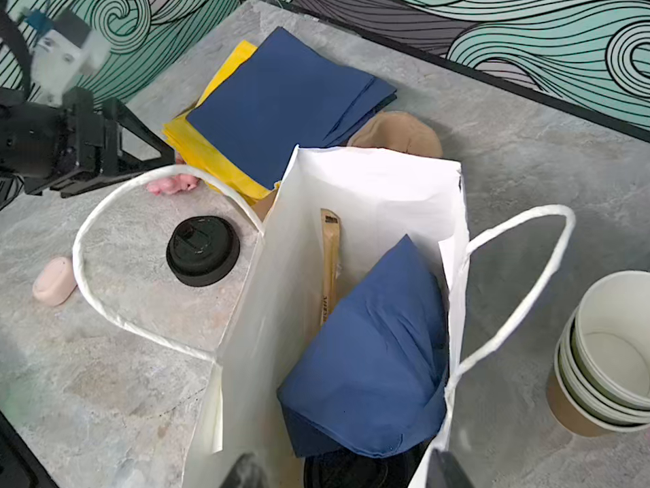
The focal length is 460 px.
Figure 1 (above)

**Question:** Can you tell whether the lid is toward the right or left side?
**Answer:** left

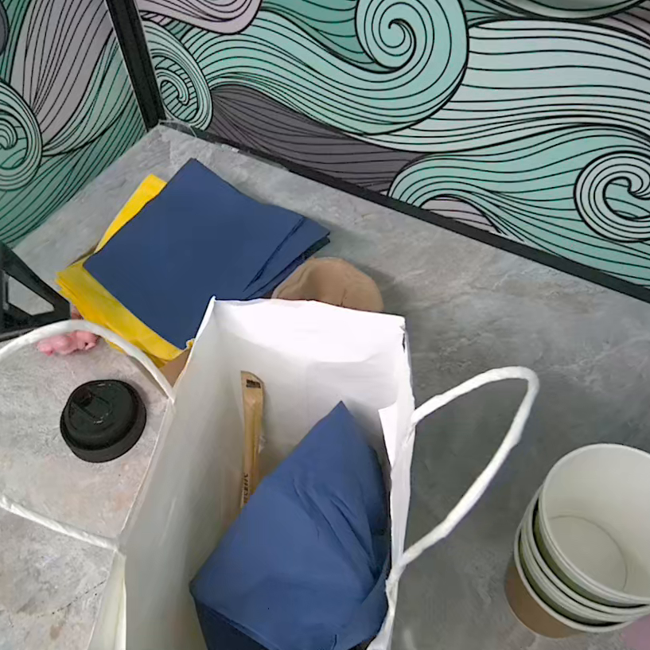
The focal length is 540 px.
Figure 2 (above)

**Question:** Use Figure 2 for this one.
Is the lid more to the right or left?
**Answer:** left

